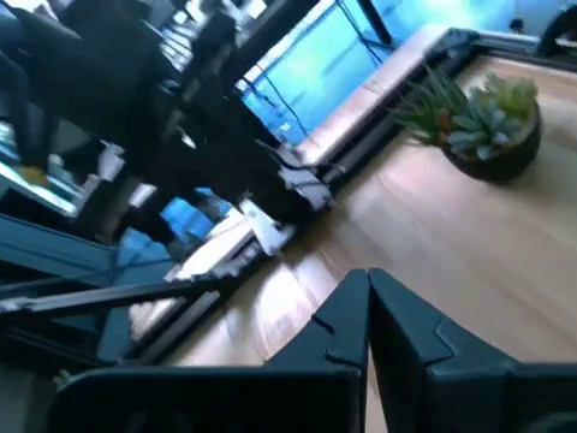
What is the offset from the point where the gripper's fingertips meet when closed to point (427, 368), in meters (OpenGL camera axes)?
(-0.002, -0.004, 0.051)

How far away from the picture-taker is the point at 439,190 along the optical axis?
1.484 feet

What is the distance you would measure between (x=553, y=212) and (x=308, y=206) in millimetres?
307

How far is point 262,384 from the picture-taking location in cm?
3.5

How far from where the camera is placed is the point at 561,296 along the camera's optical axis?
30.1 cm

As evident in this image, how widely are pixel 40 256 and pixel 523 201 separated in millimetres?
2979

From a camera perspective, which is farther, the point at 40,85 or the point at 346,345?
the point at 40,85

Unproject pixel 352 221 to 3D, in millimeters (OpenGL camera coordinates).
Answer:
(88, -7, -520)

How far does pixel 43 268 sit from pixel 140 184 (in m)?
2.82

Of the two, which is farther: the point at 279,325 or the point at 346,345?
the point at 279,325

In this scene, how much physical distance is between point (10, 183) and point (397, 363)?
3708mm

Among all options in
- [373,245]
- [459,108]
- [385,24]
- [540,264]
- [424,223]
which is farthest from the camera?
[385,24]

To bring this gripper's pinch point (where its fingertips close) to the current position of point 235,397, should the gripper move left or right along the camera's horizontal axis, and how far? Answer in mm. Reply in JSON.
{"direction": "left", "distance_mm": 28}

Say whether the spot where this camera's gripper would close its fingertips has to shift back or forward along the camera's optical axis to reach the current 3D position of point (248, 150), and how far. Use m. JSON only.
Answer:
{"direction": "forward", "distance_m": 0.212}

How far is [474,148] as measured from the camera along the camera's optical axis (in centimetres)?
35.5

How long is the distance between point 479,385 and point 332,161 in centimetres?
57.3

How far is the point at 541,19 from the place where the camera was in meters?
1.79

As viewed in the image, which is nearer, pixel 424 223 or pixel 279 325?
pixel 424 223

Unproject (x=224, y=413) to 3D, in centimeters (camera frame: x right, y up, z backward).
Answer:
(-0.6, -1.8, -3.6)

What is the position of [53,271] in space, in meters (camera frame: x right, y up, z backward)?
(-1.518, -0.357, -2.710)

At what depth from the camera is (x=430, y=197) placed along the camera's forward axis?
455 millimetres

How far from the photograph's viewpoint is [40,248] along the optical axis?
2.73 metres

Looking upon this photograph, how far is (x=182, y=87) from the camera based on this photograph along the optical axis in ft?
0.91

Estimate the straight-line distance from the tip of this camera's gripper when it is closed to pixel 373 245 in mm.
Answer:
374

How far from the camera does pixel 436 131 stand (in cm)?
38.2

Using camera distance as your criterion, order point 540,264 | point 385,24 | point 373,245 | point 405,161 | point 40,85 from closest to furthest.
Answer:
point 40,85, point 540,264, point 373,245, point 405,161, point 385,24

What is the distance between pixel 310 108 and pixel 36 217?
2.24 meters
